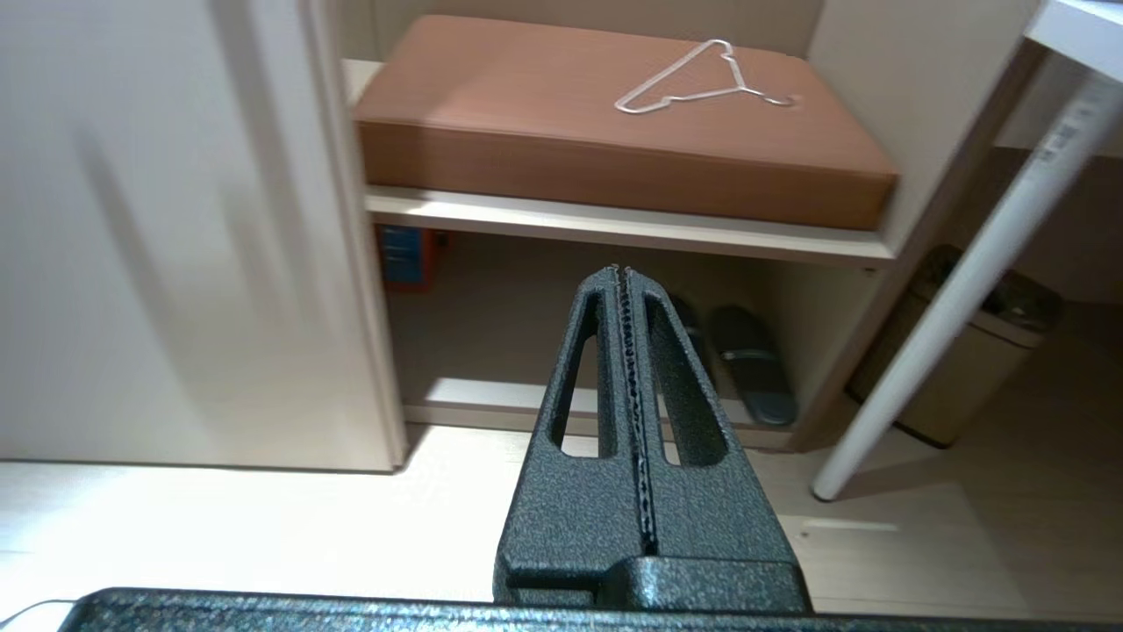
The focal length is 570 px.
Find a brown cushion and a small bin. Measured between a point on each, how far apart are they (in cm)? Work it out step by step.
Brown cushion: at (489, 117), depth ≈ 67.6 cm
Small bin: at (1007, 327), depth ≈ 81.9 cm
Difference in the image plane ≈ 78.2 cm
Depth difference = 81.9 − 67.6 = 14.3 cm
Distance = √(difference in the image plane² + depth difference²) = √(78.2² + 14.3²) = 79.5 cm
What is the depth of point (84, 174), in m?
0.538
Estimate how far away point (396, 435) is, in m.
0.830
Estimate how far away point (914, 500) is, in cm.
91.3
